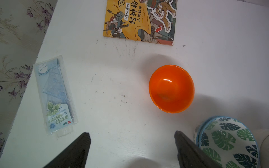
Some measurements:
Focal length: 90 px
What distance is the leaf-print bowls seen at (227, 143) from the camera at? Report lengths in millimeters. The leaf-print bowls seen at (227, 143) has a depth from the camera of 238 mm.
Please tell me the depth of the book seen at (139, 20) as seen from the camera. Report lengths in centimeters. The distance between the lens and the book seen at (139, 20) is 30.9 cm.
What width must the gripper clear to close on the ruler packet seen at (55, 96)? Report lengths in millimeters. The breadth of the ruler packet seen at (55, 96) is about 89 mm.
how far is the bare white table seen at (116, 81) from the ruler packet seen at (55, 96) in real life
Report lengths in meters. A straight line from the ruler packet seen at (55, 96) to the bare white table seen at (116, 81) would be 0.182 m long.
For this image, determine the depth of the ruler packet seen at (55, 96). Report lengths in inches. The z-distance from the camera to the ruler packet seen at (55, 96) is 10.9 in.
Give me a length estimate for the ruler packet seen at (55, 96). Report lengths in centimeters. The length of the ruler packet seen at (55, 96) is about 22.0 cm.
